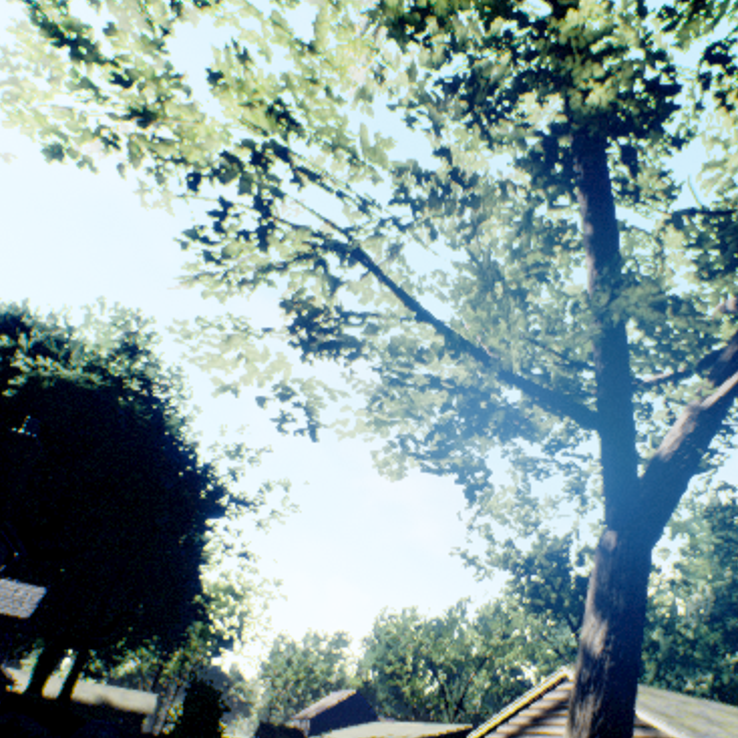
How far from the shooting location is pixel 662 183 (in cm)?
765

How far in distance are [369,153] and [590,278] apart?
6.83ft

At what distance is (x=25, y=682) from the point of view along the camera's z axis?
7064 centimetres

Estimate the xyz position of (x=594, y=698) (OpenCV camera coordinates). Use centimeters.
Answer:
(166, 243, 430)

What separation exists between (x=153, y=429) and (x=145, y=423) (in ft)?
2.41

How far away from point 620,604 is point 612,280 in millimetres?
2554

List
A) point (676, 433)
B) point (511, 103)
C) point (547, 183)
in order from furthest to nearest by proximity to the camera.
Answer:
point (676, 433), point (511, 103), point (547, 183)

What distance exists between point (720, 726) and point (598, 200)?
57.5 ft

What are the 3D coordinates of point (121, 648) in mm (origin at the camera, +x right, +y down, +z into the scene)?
(-27837, 32404, 74987)

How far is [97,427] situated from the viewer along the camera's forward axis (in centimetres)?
4939

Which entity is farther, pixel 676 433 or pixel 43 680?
pixel 43 680

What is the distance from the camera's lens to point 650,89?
3772 mm

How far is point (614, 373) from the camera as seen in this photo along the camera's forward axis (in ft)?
17.0

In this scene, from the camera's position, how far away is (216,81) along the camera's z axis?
14.8 feet

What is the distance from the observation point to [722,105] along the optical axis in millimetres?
3243

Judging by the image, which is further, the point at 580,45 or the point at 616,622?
the point at 616,622

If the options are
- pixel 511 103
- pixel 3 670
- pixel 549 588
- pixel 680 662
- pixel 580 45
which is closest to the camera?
pixel 580 45

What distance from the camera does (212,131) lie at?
4611 mm

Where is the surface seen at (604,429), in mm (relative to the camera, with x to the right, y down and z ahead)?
(1997, 514, 5173)

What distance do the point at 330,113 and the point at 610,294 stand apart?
258 cm

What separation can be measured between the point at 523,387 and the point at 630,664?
7.93 ft

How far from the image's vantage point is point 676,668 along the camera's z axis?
64.8 metres
